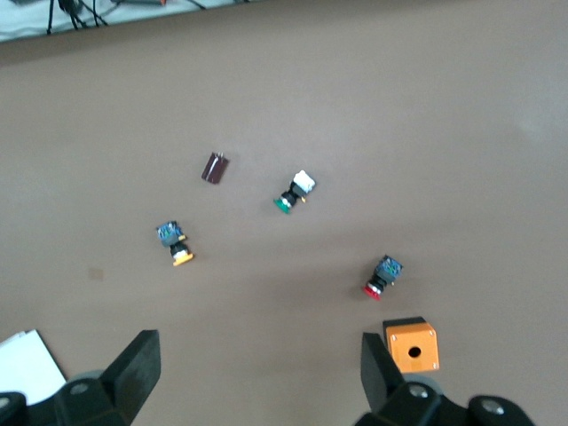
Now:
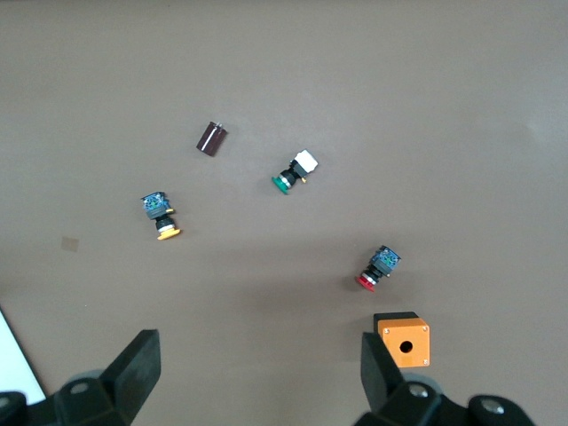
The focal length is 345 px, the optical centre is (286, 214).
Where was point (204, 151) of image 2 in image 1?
[209, 180]
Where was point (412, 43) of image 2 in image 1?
[397, 59]
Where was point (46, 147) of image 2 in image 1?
[68, 188]
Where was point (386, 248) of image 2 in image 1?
[388, 258]
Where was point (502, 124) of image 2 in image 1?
[494, 128]
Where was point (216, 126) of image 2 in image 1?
[218, 156]
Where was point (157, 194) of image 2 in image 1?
[169, 224]
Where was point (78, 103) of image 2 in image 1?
[93, 146]
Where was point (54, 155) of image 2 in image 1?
[76, 195]
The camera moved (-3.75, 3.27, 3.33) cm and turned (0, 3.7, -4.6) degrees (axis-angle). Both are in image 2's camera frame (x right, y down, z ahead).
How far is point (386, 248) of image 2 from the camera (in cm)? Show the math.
In image 1: (388, 258)
Lens distortion: small
With the camera's turn undone = (388, 258) rotated by (0, -3.7, 4.6) degrees = (360, 264)
Disparity in x = 360 - 386 = -26 px
Pixels from centre = 360 - 286 = 74 px
Depth = (focal length · move right - pixels from centre · move ahead) / disparity = (345 · (-3.75) - 74 · 3.33) / (-26) = (-1293.75 - 246.42) / (-26) = -1540.17 / (-26) = 59.2 cm
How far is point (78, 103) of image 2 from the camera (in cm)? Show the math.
In image 1: (93, 146)
Lens distortion: small
With the camera's turn undone = (93, 146) rotated by (0, -3.7, 4.6) degrees = (69, 127)
Disparity in y = 127 - 103 = 24 px
Pixels from centre = 127 - 214 = -87 px
Depth = (focal length · move down - pixels from centre · move ahead) / disparity = (345 · 3.27 - (-87) · 3.33) / 24 = (1128.15 - (-289.71)) / 24 = 1417.86 / 24 = 59.1 cm
